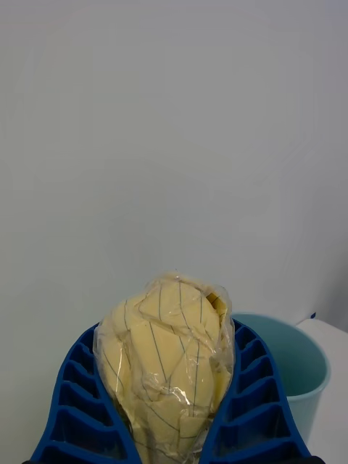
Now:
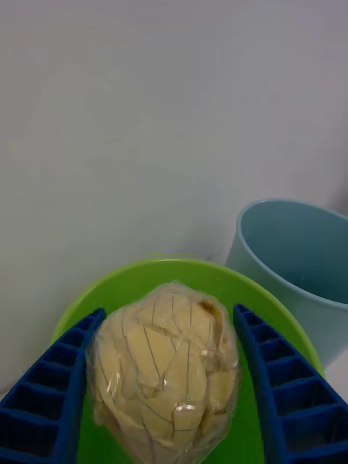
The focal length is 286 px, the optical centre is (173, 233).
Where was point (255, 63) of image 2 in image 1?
[205, 219]
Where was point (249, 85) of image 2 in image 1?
[204, 232]
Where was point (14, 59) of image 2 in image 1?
[47, 248]
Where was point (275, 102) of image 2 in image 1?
[229, 238]
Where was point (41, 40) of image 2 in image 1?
[63, 236]
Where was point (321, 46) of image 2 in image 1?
[256, 198]
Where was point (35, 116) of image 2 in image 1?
[56, 276]
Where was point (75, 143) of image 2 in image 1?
[81, 288]
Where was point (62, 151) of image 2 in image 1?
[72, 294]
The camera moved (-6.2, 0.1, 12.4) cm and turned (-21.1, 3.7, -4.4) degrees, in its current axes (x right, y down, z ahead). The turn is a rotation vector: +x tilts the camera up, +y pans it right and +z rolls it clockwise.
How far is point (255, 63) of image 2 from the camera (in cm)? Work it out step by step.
In image 1: (205, 219)
Lens distortion: small
Corrected for the turn = (205, 219) rotated by (21.1, -3.7, 4.4) degrees = (194, 109)
Disparity in x = 194 - 255 = -61 px
Pixels from centre = 194 - 173 = 21 px
Depth = (focal length · move right - pixels from centre · move ahead) / disparity = (286 · (-6.2) - 21 · 12.4) / (-61) = (-1773.2 - 260.4) / (-61) = -2033.6 / (-61) = 33.3 cm
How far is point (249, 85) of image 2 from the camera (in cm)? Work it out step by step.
In image 1: (204, 232)
Lens distortion: small
Corrected for the turn = (204, 232) rotated by (21.1, -3.7, 4.4) degrees = (191, 124)
Disparity in x = 191 - 249 = -58 px
Pixels from centre = 191 - 173 = 18 px
Depth = (focal length · move right - pixels from centre · move ahead) / disparity = (286 · (-6.2) - 18 · 12.4) / (-58) = (-1773.2 - 223.2) / (-58) = -1996.4 / (-58) = 34.4 cm
